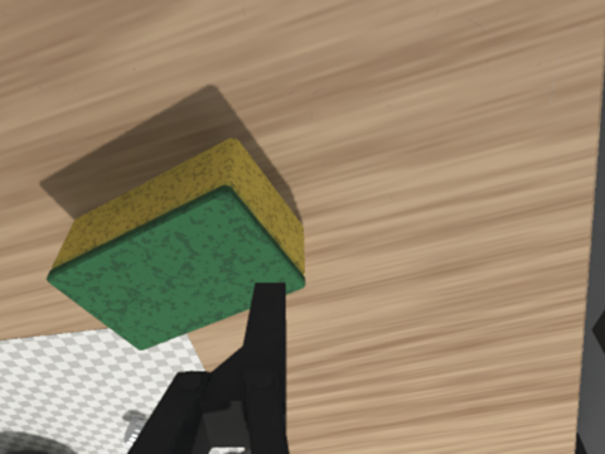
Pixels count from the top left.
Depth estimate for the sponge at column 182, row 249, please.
It's roughly 20.9 centimetres from the lens.
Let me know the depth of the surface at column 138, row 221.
Estimated at 21.0 centimetres.
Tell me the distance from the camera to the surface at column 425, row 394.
I'd say 36.4 centimetres.
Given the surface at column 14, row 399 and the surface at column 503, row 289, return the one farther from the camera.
The surface at column 14, row 399 is the more distant one.
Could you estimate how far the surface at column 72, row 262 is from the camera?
Maybe 21.6 centimetres.
